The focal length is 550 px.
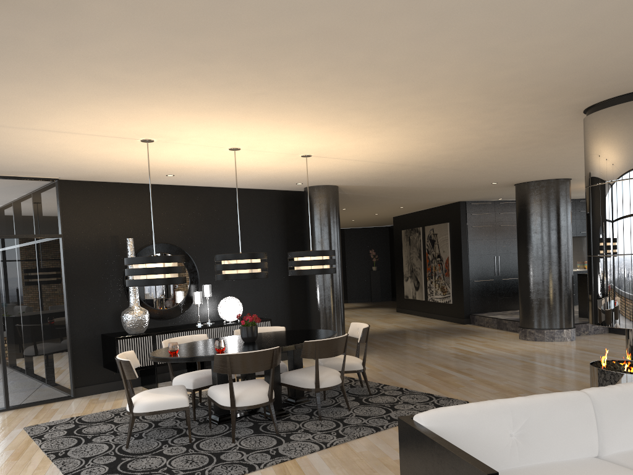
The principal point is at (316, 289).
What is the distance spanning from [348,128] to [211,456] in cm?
306

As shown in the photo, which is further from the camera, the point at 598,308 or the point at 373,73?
the point at 598,308

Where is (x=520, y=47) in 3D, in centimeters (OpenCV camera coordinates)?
(118, -141, 317)

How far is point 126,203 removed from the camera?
7.25m

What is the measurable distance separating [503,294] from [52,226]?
9.43 metres

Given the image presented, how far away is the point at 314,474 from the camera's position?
3996 mm

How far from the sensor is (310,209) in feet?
28.0

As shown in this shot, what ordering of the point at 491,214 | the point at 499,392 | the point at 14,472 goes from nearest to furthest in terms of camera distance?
the point at 14,472 → the point at 499,392 → the point at 491,214

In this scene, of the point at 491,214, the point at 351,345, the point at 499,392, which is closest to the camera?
the point at 499,392

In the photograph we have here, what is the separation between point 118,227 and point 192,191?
1202 mm

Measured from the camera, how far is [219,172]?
6829 millimetres

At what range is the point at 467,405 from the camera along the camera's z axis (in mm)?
2726

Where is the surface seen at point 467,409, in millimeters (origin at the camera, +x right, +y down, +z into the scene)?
(745, 591, 2691)

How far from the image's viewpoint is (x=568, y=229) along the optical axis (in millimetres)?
9174

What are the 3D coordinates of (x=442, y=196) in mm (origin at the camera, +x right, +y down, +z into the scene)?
(2536, -1871, 11003)

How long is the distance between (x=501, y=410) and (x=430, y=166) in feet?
16.5

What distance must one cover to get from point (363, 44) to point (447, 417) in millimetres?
2039

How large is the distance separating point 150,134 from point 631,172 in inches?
156

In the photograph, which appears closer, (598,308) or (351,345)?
(598,308)

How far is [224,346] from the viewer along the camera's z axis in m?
5.04

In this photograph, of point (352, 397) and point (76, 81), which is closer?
point (76, 81)

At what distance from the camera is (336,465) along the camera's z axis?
13.6 feet

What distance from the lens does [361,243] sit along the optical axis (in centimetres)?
1997
